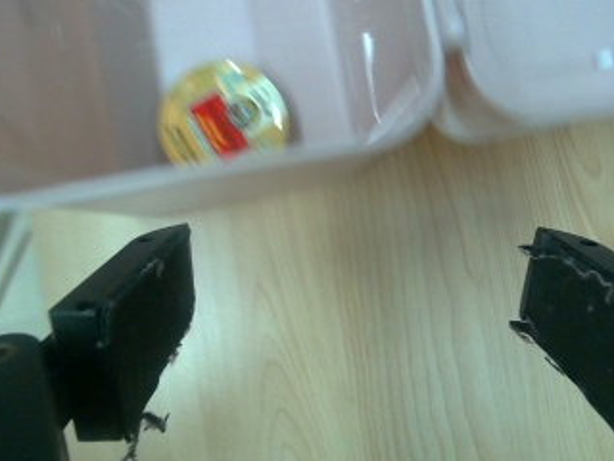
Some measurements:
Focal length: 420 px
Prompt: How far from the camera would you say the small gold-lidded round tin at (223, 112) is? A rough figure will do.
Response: 10 inches

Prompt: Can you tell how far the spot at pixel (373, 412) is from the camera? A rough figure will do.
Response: 10 inches

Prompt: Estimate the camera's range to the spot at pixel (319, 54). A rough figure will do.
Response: 10 inches

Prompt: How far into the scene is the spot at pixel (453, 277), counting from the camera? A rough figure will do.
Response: 10 inches

